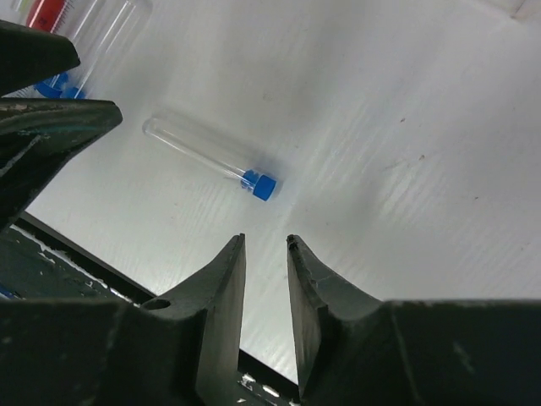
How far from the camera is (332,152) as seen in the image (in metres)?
0.174

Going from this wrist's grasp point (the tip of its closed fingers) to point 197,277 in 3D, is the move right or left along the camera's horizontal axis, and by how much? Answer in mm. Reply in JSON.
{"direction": "left", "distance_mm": 19}

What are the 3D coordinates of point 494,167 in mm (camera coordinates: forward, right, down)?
(156, 107, -18)

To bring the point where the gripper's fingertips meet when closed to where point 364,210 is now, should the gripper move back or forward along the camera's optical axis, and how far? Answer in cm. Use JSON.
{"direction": "forward", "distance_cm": 2.7}

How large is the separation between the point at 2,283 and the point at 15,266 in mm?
22

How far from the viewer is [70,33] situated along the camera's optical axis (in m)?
0.192

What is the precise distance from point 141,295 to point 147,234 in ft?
0.154

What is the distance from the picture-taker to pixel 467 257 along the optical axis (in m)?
0.169

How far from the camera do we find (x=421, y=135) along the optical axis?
0.161m

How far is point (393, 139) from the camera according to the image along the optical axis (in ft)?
0.541

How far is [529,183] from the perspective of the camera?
0.154 meters

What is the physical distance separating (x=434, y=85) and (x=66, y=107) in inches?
6.22

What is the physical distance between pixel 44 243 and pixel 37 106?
0.164m

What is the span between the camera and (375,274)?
184 mm

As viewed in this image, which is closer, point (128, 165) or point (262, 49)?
point (262, 49)

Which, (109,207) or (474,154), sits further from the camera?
(109,207)

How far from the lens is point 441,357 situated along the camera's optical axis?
31 millimetres

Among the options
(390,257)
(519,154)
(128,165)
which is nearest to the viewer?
(519,154)

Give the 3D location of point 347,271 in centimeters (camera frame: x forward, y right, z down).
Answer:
(18.8, 4.4, 3.9)

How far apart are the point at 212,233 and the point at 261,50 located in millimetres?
108

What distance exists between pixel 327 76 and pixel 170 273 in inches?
6.11

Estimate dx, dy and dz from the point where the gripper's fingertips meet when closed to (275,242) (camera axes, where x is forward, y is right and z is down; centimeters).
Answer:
(4.5, 0.5, 0.6)

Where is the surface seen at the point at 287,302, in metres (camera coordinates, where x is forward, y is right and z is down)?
(0.202, 0.011, 0.060)

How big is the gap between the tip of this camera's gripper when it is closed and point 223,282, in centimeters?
6.0

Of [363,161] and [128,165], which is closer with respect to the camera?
[363,161]

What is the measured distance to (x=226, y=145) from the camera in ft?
0.615

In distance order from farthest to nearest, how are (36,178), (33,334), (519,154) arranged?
(519,154) → (36,178) → (33,334)
